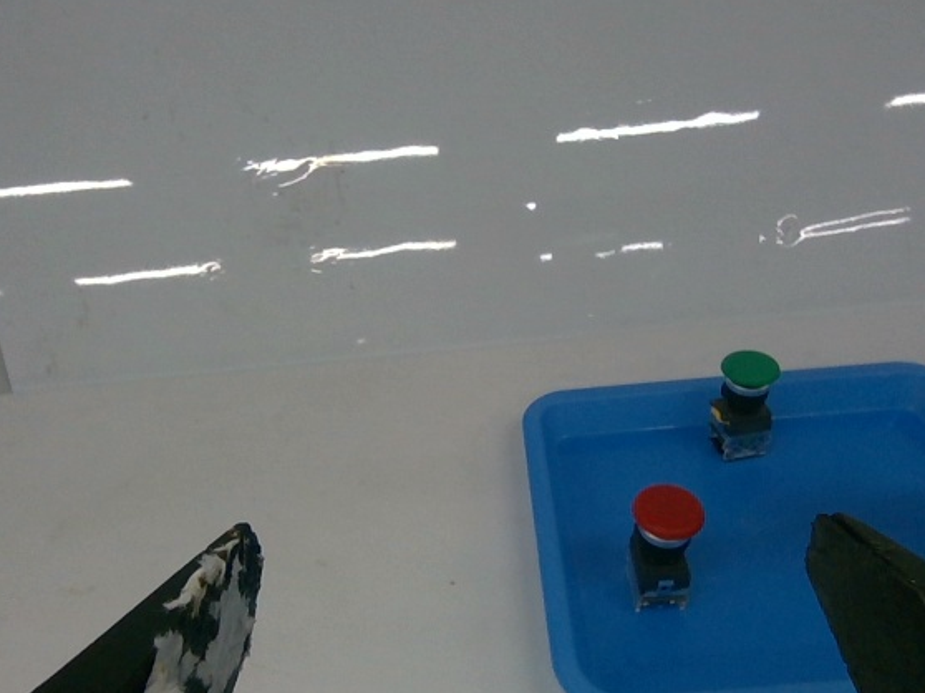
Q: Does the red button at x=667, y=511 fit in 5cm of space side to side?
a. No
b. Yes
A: b
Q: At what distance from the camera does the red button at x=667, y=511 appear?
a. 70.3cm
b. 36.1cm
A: b
